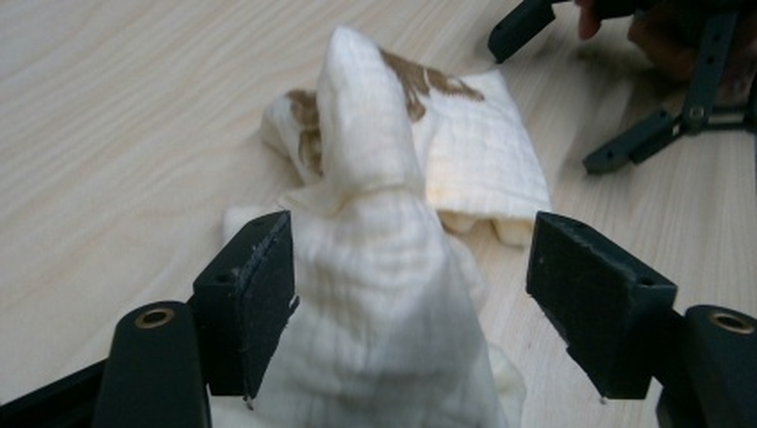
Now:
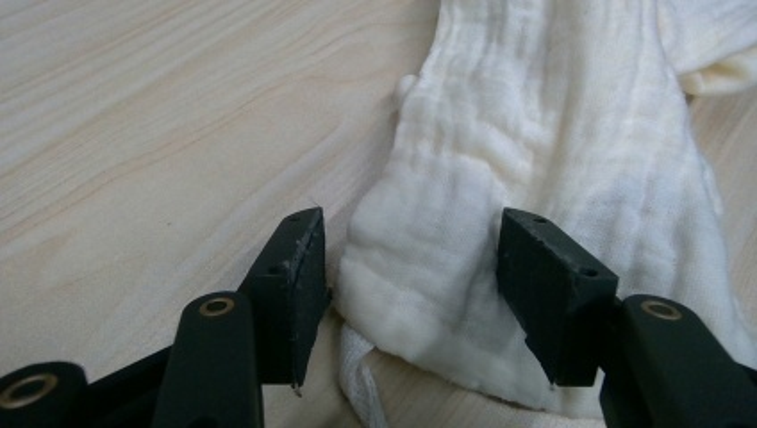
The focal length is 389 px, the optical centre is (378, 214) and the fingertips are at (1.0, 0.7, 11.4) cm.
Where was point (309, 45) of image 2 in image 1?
[142, 180]
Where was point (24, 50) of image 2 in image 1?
out of view
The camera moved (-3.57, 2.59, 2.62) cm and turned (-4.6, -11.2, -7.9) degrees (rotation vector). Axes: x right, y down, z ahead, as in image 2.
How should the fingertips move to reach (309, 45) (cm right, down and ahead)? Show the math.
Match in image 1: (142, 180)
Lens distortion: small
Without the rotation = (142, 180) rotated by (4.6, 11.2, 7.9) degrees = (242, 128)
Shift in y = 128 - 45 = 83 px
Pixels from centre = 128 - 214 = -86 px
Depth = (focal length * move down - pixels from centre * move ahead) / shift = (389 * 2.59 - (-86) * 2.62) / 83 = (1007.51 - (-225.32)) / 83 = 1232.83 / 83 = 14.9 cm
Right of the camera = (x - centre x) * depth / focal length = (309 - 378) * 14.9 / 389 = -2.6 cm
Down from the camera = (y - centre y) * depth / focal length = (45 - 214) * 14.9 / 389 = -6.5 cm
Offset = (right, down, depth) - fingertips = (-2.6, -6.5, 14.9) - (1.0, 0.7, 11.4) = (-3.6, -7.2, 3.5) cm
Between the fingers? no
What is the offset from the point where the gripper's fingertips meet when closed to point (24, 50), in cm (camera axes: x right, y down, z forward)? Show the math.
Match in image 1: out of view, so can't triangulate
Depth by eye ~ 14.0 cm
Right of the camera ~ -12.9 cm
Down from the camera ~ -5.9 cm
Offset = (right, down, depth) - fingertips = (-12.9, -5.9, 14.0) - (1.0, 0.7, 11.4) = (-13.9, -6.6, 2.6) cm
Between the fingers? no
